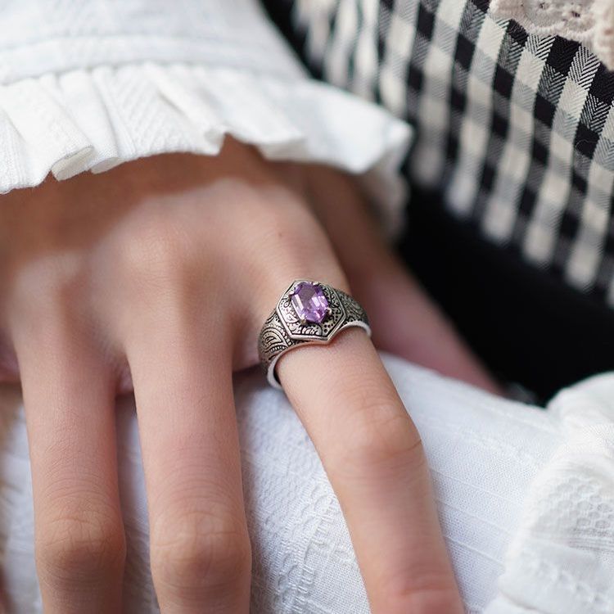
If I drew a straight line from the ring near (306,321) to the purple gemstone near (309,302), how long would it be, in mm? Around 4 mm, point to point.
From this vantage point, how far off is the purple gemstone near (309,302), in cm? Its depth is about 18.9 cm.
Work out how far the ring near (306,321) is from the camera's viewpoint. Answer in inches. It's about 7.4 in away.
